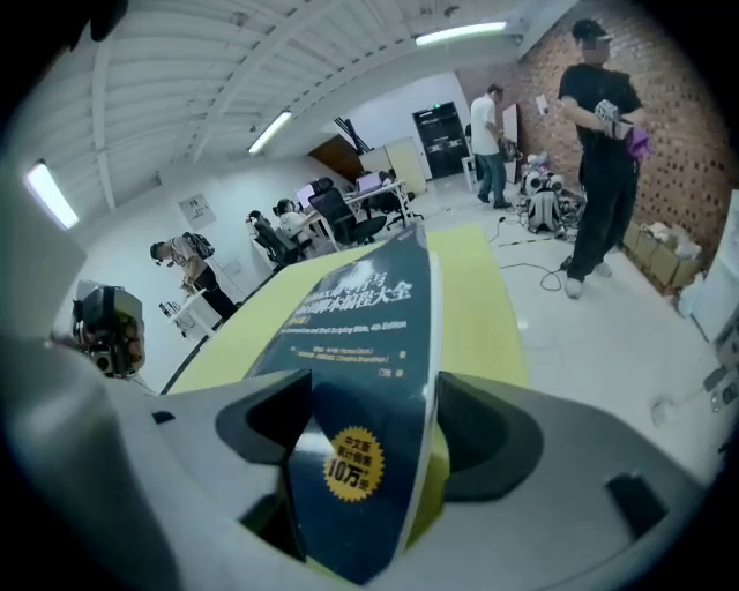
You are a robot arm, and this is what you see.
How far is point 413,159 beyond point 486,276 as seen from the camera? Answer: 422.3 centimeters
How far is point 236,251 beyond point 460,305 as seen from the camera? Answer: 255.3 centimeters
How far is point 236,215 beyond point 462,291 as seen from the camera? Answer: 252.3 centimeters
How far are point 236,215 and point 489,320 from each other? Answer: 404.6 centimeters
